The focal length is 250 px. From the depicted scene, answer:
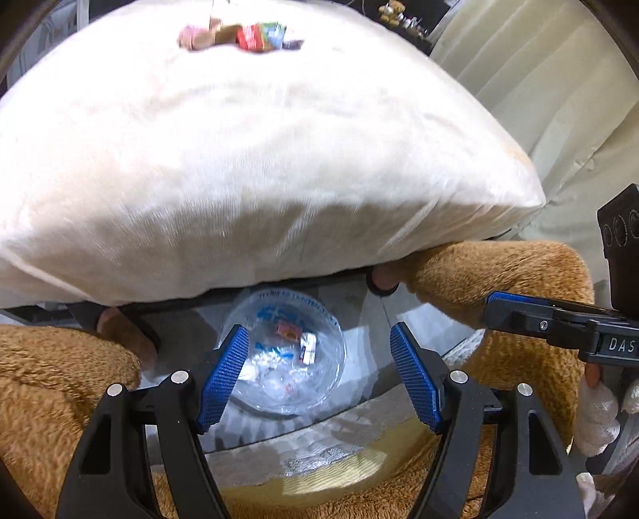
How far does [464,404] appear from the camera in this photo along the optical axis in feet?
0.19

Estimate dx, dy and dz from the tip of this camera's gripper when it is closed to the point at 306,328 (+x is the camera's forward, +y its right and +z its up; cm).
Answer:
(42.6, -3.4, -10.7)

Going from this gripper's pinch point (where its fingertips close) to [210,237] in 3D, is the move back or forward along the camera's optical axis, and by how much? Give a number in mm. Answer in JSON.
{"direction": "forward", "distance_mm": 44}

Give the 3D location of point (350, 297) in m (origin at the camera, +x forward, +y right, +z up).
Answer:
(0.681, 0.081, -0.084)

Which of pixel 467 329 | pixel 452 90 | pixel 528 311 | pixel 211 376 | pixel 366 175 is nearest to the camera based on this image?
pixel 211 376

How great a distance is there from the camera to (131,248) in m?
0.14

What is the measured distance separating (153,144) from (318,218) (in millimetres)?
149

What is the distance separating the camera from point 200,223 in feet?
0.53

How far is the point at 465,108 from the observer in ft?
1.39

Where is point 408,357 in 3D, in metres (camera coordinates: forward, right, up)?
(0.093, 0.036, -0.038)

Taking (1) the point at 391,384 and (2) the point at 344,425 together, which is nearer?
(2) the point at 344,425

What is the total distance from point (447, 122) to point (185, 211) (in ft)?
1.27

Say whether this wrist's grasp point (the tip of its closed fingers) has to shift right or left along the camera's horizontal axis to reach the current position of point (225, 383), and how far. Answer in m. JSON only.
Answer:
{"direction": "left", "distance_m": 0.038}

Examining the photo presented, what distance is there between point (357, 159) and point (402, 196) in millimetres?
64

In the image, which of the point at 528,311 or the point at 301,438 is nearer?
the point at 528,311

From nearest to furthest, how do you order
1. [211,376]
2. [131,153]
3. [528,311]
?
[211,376], [528,311], [131,153]

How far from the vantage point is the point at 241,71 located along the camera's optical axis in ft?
0.58

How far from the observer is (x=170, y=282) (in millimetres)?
204

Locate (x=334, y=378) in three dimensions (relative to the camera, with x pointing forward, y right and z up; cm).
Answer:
(44.8, 2.4, -21.8)

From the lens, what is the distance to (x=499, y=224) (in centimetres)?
45.6

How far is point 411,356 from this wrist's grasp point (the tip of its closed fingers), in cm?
5.4

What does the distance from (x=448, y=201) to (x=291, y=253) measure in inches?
8.01

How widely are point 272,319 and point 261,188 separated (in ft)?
1.47

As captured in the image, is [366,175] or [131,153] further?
[366,175]

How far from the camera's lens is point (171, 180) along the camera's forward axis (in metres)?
0.14

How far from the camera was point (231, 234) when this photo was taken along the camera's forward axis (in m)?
0.18

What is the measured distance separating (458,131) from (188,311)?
25.95 inches
